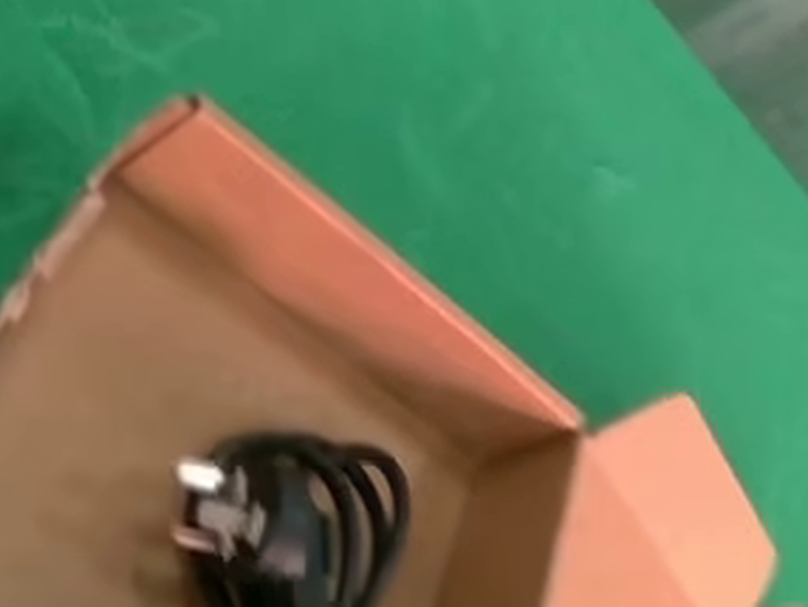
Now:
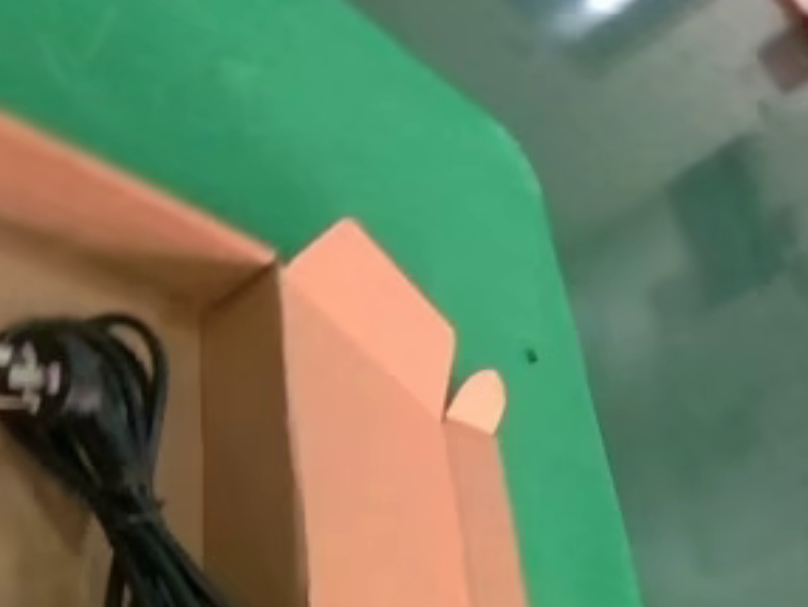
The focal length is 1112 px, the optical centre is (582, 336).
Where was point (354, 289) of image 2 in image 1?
[668, 481]
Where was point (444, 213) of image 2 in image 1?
[801, 394]
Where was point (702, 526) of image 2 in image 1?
out of view
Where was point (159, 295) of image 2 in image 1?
[436, 431]
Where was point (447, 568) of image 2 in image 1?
out of view
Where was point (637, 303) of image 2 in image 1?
out of view
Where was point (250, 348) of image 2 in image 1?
[517, 529]
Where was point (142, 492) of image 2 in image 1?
out of view
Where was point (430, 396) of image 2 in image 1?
out of view
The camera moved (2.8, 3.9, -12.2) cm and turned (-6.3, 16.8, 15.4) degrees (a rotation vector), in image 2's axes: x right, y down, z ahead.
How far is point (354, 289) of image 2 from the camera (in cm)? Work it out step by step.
Same point in image 1: (668, 481)
Lens distortion: small
With the camera's turn undone = (668, 481) rotated by (6.3, -16.8, -15.4) degrees = (362, 376)
Disparity in y = 376 - 289 = 87 px
Pixels from centre = 376 - 336 = 40 px
Depth = (focal length · move down - pixels from centre · move ahead) / disparity = (1112 · 3.9 - 40 · (-12.2)) / 87 = (4336.8 - (-488)) / 87 = 4824.8 / 87 = 55.5 cm
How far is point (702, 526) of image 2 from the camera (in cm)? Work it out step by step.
Same point in image 1: out of view, so can't triangulate
Estimated depth ≈ 251.3 cm
